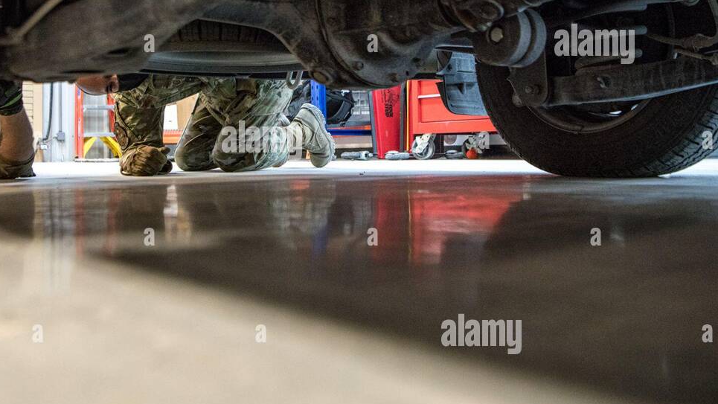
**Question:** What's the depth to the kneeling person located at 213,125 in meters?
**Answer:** Approx. 3.08 meters

